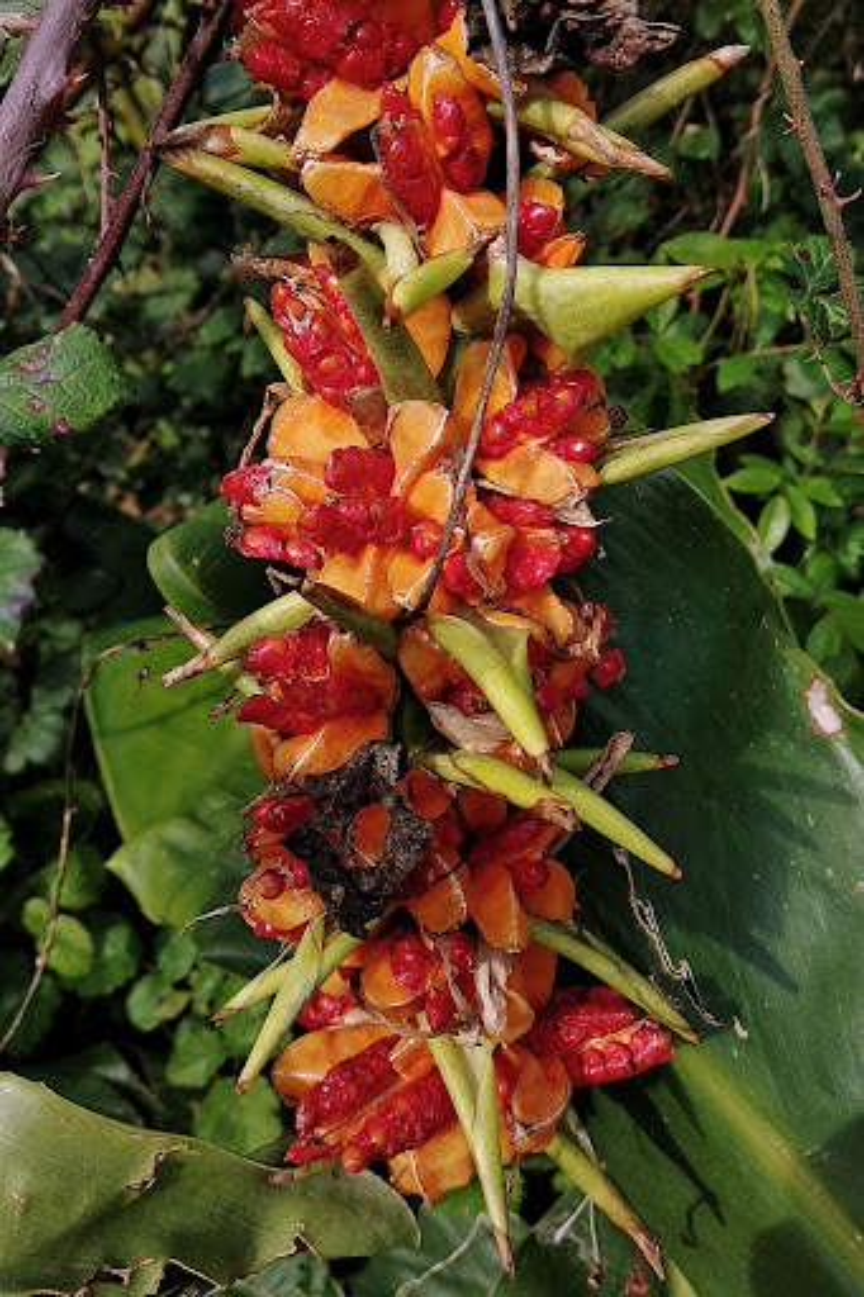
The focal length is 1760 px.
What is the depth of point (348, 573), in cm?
29.8
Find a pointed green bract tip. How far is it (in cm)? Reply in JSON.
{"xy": [589, 297], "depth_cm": 28.3}
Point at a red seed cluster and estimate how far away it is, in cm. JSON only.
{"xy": [323, 335], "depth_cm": 30.6}
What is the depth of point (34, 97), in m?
0.327
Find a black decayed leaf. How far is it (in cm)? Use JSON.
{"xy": [335, 837], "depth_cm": 30.1}
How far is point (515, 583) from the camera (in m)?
0.302
